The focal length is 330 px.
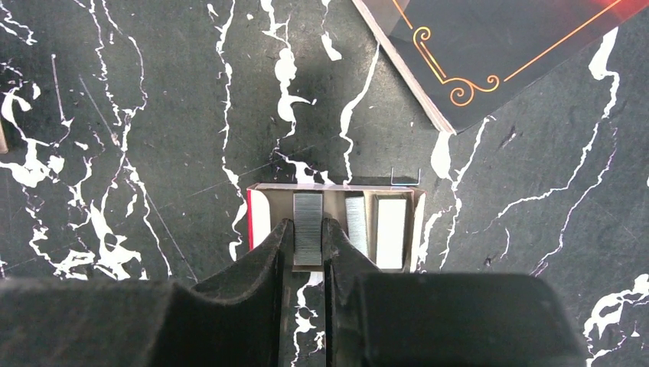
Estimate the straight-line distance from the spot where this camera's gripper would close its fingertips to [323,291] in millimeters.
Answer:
38

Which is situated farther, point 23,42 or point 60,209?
point 60,209

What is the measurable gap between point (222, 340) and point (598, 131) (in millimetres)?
167

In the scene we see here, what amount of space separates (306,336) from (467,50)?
15.0 cm

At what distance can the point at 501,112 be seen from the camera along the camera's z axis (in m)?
0.139

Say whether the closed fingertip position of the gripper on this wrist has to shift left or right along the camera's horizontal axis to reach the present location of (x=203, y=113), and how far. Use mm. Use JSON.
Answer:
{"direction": "left", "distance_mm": 43}

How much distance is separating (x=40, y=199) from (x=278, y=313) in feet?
0.436

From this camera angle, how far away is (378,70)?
0.134m

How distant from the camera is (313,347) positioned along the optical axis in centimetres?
17.5

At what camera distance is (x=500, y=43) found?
4.46 inches

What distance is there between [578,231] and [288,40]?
0.517ft

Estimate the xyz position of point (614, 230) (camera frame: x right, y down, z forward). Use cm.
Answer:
(13.7, 2.1, 15.5)

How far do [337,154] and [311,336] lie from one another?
9.7 centimetres

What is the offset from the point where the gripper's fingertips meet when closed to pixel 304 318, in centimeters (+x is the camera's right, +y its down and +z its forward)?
(-0.3, 5.0, 2.0)

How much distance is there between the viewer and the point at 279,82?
13.5 cm

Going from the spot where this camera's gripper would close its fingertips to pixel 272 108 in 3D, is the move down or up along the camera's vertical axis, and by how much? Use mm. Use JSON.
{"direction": "up", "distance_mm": 50}

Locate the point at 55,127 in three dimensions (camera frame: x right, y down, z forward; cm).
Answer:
(-11.5, -2.5, 14.0)

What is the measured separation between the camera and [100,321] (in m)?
0.031

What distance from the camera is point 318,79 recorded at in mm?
135

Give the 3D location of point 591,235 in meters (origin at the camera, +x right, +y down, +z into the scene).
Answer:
(0.126, 0.023, 0.156)

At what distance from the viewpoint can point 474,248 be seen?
15.7 cm

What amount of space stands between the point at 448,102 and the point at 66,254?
0.184 m

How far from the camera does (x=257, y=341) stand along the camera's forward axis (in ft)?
0.217
